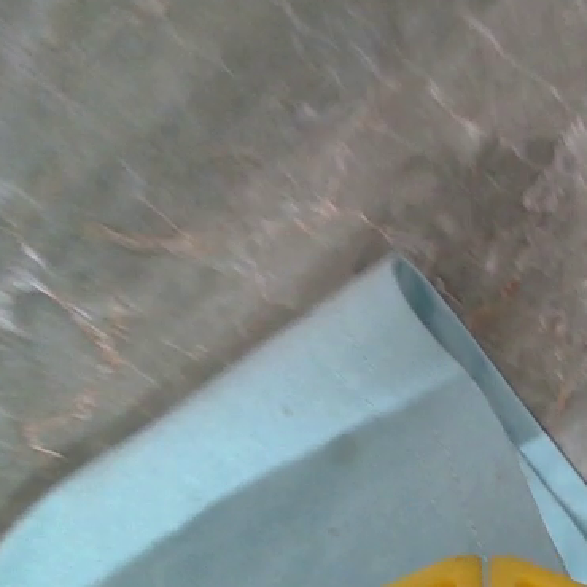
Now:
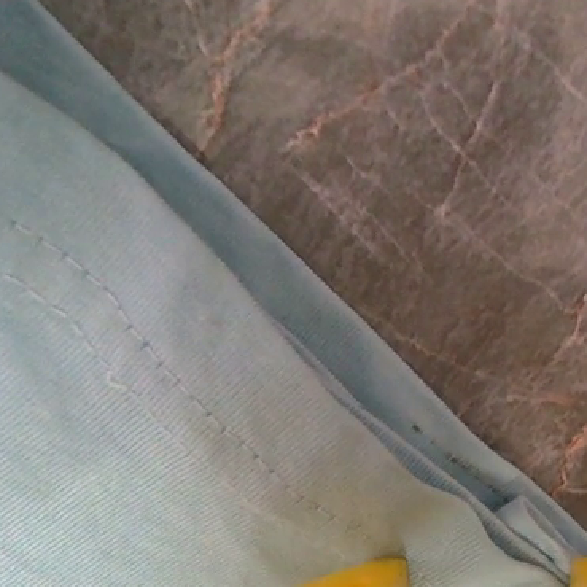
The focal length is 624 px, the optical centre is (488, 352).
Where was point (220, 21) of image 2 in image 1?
[572, 366]
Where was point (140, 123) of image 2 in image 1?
[520, 407]
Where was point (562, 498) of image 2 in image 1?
out of view
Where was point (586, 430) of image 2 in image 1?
out of view
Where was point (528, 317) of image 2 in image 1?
out of view
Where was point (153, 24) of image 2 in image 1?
[539, 364]
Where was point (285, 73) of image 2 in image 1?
out of view
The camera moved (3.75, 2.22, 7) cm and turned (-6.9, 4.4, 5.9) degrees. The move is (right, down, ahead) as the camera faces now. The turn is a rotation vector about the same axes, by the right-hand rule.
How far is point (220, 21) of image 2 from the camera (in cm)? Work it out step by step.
Match in image 1: (572, 366)
Lens distortion: small
Corrected for the turn = (572, 366) rotated by (6.9, -4.4, -5.9) degrees = (521, 285)
Parallax in x = 521 − 220 = 301 px
Pixels from centre = 521 − 488 = 33 px
Depth = (focal length × move right − pixels from centre × move ahead) / parallax = (624 × 3.75 − 33 × 7) / 301 = (2340 − 231) / 301 = 2109 / 301 = 7.0 cm
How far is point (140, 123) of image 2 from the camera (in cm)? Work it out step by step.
Match in image 1: (520, 407)
Lens distortion: small
Corrected for the turn = (520, 407) rotated by (6.9, -4.4, -5.9) degrees = (474, 331)
Parallax in x = 474 − 140 = 334 px
Pixels from centre = 474 − 488 = -14 px
Depth = (focal length × move right − pixels from centre × move ahead) / parallax = (624 × 3.75 − (-14) × 7) / 334 = (2340 − (-98)) / 334 = 2438 / 334 = 7.3 cm
